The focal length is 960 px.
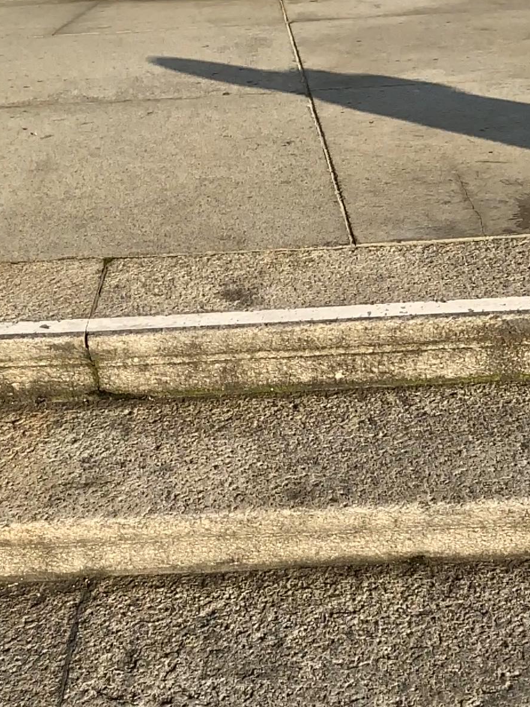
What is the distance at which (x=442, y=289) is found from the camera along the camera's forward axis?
1659 mm

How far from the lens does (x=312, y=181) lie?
2253 mm

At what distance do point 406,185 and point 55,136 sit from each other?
1.09m

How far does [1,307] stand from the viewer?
165cm

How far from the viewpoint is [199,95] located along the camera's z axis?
3123 mm

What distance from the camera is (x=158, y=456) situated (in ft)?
4.86

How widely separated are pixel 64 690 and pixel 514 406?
83 cm

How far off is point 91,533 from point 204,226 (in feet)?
2.76

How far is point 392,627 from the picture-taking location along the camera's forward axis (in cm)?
132

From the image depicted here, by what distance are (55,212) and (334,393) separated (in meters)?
0.85

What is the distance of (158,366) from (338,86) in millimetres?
1820

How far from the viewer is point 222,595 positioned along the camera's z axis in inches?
54.6

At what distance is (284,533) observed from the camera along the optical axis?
4.51ft

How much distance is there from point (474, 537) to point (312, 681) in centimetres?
32

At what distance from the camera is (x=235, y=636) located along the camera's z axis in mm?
1311

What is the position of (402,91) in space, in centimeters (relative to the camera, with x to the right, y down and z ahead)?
(43, -81, 305)

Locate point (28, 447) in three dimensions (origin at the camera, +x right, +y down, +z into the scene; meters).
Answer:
(-0.38, 0.15, 1.52)

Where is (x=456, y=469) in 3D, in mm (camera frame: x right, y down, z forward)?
(284, 173, 1414)
